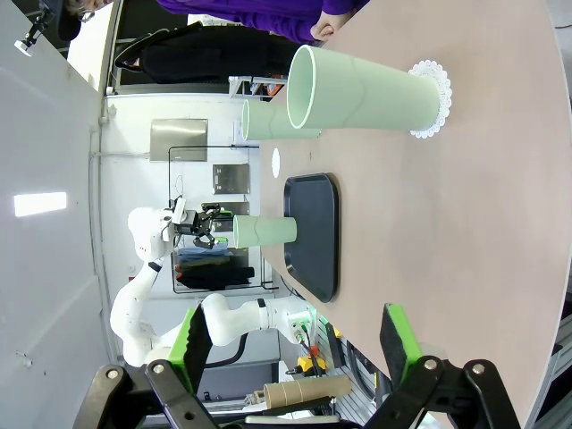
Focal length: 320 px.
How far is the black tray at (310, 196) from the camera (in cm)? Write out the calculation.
True size ≈ 26.2 cm
Edge pixels: (311, 175), (311, 291)
Size in pixels = 291 − 175 = 116 px
Distance = focal length × true size ÷ size in pixels = 320 × 26.2 ÷ 116 = 72.3 cm
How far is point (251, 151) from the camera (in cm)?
454.2
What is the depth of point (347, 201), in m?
0.566
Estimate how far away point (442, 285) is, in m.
0.338
